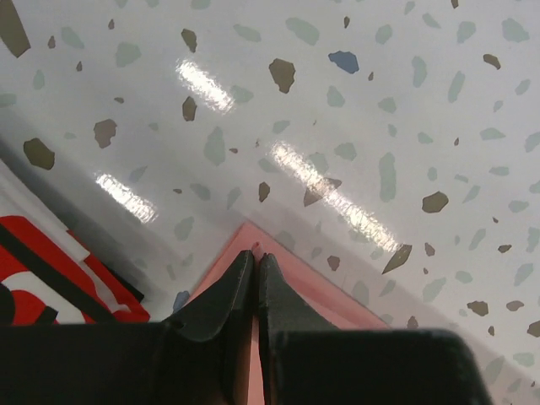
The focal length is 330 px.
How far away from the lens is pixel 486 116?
0.213 meters

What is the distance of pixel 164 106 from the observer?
0.622ft

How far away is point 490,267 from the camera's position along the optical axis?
0.234 m

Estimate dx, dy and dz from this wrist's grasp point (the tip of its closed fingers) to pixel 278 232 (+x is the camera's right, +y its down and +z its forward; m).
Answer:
(0.010, -0.007, 0.063)

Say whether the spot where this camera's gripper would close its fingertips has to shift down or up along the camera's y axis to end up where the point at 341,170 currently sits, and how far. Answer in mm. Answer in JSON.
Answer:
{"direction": "up", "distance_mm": 46}

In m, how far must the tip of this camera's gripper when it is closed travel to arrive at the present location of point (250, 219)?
0.062

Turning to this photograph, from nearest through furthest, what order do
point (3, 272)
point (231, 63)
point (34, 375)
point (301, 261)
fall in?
point (34, 375) < point (3, 272) < point (231, 63) < point (301, 261)

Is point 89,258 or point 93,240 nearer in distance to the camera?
point 89,258

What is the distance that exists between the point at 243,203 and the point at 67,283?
3.98 inches

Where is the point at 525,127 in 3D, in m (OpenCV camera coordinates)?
(0.167, -0.052, 0.218)

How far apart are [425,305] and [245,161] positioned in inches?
6.41

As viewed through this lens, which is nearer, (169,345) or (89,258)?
(169,345)

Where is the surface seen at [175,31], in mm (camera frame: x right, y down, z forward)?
(-56, -97, 183)

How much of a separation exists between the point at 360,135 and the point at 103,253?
175 millimetres

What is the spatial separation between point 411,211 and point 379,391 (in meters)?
0.206

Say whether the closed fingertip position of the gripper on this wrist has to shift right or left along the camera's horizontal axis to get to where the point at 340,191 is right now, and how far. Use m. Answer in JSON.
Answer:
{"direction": "right", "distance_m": 0.050}

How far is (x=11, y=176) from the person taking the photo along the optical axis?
16.2 cm

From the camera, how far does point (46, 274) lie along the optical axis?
14.3 cm

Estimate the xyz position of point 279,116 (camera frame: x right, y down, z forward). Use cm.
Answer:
(0.3, -5.3, 19.8)

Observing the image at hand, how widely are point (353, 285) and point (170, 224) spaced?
12.7 cm

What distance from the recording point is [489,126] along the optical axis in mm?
214

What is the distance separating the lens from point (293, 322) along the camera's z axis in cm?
7.5

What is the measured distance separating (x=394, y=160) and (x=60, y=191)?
205 millimetres

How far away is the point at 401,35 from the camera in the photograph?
197mm

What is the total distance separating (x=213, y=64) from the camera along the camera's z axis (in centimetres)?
18.8

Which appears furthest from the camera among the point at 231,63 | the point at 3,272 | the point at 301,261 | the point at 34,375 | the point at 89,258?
the point at 301,261

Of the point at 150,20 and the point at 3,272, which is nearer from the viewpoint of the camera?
the point at 3,272
